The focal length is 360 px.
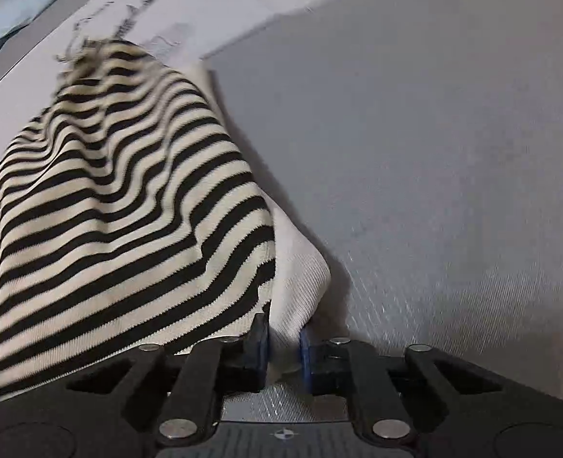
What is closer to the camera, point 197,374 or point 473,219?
point 197,374

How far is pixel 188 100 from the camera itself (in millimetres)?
194

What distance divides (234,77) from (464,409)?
0.858 ft

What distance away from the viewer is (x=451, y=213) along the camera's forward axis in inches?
7.17

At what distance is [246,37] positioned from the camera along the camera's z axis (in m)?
0.273

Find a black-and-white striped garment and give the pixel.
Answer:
(105, 214)

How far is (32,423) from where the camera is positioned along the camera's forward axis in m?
0.048

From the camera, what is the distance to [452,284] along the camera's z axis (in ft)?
0.559

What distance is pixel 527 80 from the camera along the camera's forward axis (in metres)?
0.193

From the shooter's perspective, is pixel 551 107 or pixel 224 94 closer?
pixel 551 107

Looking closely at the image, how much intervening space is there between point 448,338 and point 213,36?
0.295m

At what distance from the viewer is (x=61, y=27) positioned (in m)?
0.420

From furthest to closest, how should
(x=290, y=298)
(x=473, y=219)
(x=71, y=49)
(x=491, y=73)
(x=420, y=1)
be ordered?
1. (x=71, y=49)
2. (x=420, y=1)
3. (x=491, y=73)
4. (x=473, y=219)
5. (x=290, y=298)

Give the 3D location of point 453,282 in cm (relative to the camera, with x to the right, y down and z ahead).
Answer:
(8.8, 2.7, 17.0)

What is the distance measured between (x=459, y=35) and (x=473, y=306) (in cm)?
19.6

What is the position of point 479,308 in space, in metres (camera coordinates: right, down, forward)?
(0.101, 0.040, 0.162)

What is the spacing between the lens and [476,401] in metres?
0.058

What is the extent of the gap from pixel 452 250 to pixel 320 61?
0.524 ft

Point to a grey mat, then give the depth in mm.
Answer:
(482, 155), 187 mm
